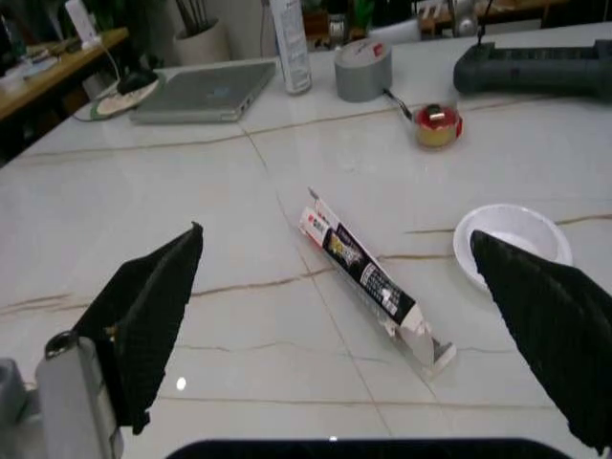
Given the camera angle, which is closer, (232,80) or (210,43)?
(232,80)

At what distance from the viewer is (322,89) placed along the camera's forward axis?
62.7 centimetres

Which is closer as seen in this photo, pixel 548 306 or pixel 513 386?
pixel 548 306

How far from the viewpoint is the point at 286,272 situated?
0.36 m

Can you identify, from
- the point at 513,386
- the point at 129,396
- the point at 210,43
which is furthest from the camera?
the point at 210,43

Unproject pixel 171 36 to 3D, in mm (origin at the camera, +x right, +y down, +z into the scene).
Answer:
(-1250, -1381, 2937)

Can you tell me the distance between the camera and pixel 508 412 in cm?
22.8

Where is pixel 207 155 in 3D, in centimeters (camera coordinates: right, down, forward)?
(-17.4, -10.3, 56.7)

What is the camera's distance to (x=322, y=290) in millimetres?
333

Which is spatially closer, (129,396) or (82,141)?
(129,396)

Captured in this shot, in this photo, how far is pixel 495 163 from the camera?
1.272 ft

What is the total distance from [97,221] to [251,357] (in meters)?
0.38

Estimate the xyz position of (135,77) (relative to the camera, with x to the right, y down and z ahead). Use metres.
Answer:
(-0.477, -0.325, 0.877)

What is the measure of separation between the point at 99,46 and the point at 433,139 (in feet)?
5.97

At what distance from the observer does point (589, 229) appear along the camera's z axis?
30.3cm

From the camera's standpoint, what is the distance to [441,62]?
1.910 ft

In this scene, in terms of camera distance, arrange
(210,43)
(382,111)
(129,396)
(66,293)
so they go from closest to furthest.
(129,396)
(66,293)
(382,111)
(210,43)

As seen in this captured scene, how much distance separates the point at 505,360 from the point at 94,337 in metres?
0.28

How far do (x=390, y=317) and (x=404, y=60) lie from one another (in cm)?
49.0

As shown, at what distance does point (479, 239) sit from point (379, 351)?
18.4 centimetres

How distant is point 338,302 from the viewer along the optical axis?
31.8cm

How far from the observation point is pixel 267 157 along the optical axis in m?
0.52

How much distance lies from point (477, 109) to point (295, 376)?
0.40 metres
